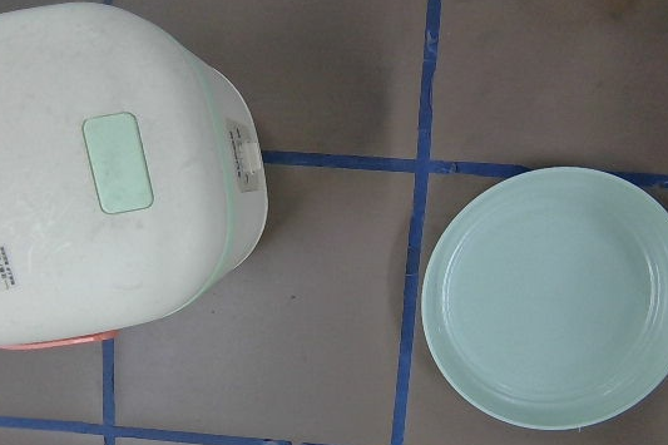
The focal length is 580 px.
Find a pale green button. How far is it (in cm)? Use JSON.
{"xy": [113, 142], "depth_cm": 27.1}
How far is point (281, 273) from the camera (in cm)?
46.8
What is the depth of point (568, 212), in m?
0.44
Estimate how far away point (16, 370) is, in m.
0.50
